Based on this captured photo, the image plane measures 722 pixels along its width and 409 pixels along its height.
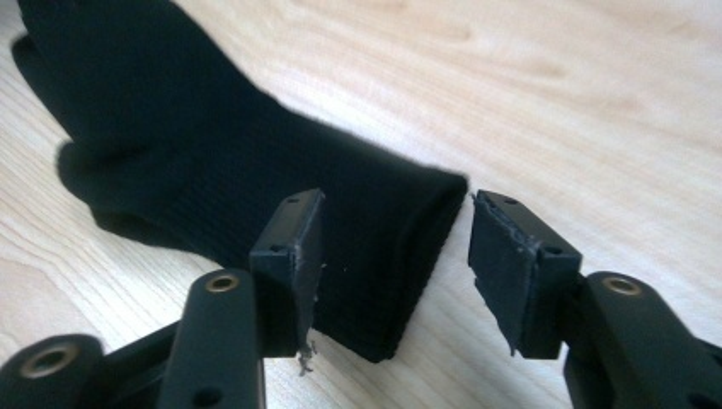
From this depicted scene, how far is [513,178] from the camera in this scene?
156mm

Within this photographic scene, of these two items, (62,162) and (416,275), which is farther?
(62,162)

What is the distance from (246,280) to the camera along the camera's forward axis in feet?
0.23

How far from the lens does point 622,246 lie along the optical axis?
0.462ft

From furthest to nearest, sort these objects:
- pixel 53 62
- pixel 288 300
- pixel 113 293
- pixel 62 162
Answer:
pixel 53 62, pixel 62 162, pixel 113 293, pixel 288 300

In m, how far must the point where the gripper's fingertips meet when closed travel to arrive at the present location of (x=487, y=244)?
0.03

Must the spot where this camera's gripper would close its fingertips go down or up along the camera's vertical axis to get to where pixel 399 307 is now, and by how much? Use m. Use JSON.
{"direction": "down", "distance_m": 0.026}

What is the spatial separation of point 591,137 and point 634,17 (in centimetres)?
8.5

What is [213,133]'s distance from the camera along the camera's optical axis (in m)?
0.17

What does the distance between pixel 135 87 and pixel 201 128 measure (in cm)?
4.6

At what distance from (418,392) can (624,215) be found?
10.6cm

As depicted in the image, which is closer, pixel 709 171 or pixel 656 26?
pixel 709 171

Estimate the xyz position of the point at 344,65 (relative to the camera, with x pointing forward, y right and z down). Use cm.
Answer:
(19.0, -0.8, -7.1)

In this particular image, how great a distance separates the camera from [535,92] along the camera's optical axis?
17.5cm

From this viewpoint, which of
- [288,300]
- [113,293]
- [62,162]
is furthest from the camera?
[62,162]

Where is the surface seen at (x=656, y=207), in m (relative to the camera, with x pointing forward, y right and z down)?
(0.147, 0.118, 0.001)

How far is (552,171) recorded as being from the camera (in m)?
0.16

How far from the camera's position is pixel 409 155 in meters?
0.16

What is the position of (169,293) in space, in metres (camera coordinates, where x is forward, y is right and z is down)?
(0.143, -0.074, 0.035)

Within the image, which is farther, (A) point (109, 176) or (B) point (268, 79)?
(B) point (268, 79)

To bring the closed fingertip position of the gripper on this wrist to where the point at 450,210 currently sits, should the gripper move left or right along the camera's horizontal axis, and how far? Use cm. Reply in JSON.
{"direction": "right", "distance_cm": 2.5}

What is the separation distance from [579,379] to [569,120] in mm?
135

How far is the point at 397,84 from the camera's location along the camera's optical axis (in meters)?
0.18

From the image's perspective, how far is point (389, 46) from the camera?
19.4 centimetres

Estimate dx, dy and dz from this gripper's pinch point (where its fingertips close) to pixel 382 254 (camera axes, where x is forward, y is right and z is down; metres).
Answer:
(0.013, -0.001, 0.011)

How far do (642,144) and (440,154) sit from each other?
88mm
